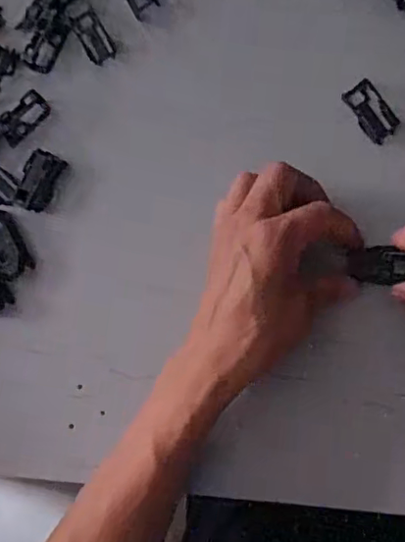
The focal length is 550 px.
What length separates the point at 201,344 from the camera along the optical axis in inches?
11.92

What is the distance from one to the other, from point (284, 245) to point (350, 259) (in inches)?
2.49

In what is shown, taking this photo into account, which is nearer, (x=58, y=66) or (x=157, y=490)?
(x=157, y=490)

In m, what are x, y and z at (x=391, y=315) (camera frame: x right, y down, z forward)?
(0.120, 0.028, 0.339)

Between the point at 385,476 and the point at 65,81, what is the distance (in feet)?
1.15

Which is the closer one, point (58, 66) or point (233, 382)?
point (233, 382)

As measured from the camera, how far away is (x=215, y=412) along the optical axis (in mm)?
303

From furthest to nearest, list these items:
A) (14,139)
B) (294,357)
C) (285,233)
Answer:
(14,139) → (294,357) → (285,233)

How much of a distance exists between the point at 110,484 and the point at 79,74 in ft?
0.92

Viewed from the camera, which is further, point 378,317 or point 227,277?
point 378,317

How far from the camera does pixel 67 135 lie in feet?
1.32

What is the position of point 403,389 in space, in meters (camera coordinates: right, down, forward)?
(0.129, 0.076, 0.341)

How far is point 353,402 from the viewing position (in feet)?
1.15

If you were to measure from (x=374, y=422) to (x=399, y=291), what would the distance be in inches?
3.71

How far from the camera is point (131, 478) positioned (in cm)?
30.1

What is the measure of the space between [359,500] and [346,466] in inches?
0.91

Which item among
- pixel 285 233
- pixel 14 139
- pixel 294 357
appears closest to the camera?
pixel 285 233

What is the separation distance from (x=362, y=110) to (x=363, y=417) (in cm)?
20.0

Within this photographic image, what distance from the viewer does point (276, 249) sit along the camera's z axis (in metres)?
0.29

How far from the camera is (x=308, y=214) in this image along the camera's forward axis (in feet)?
1.00

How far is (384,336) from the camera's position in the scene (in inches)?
13.49

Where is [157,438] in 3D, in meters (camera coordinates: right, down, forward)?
(-0.025, 0.093, 0.301)

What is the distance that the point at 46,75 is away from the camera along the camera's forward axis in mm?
415
